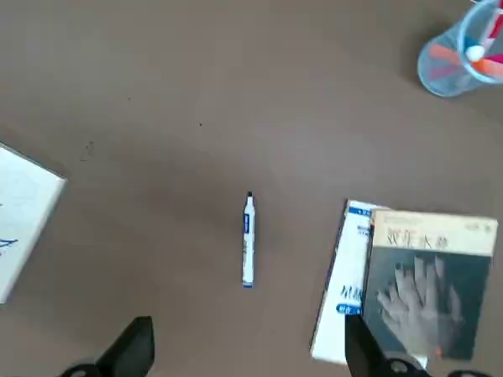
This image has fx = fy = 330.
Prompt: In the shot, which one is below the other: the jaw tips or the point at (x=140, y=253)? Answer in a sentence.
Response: The jaw tips appear below the point at (x=140, y=253) in the shot.

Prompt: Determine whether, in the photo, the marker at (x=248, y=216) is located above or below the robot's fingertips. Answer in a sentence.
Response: In the photo, the marker at (x=248, y=216) is above the robot's fingertips.

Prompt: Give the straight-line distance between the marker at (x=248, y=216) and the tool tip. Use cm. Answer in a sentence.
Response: I'd put it at 30.2 centimeters.

